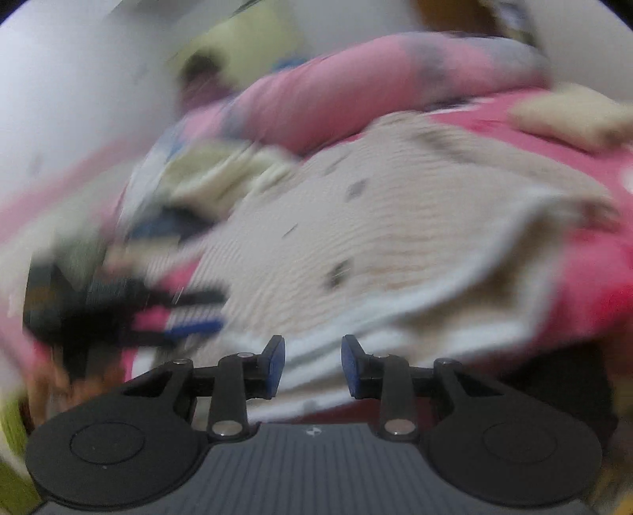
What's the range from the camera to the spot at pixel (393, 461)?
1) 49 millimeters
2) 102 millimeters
1

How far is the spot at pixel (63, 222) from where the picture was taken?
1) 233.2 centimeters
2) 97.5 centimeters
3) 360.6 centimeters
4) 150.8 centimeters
2

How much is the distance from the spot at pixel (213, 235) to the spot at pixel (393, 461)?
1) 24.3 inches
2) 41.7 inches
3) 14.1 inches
1

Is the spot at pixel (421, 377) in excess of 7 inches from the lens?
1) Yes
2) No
2

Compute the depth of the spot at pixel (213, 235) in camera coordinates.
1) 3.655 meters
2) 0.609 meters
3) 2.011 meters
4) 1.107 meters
2

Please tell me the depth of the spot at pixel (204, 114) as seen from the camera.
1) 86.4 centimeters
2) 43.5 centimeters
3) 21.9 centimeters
1

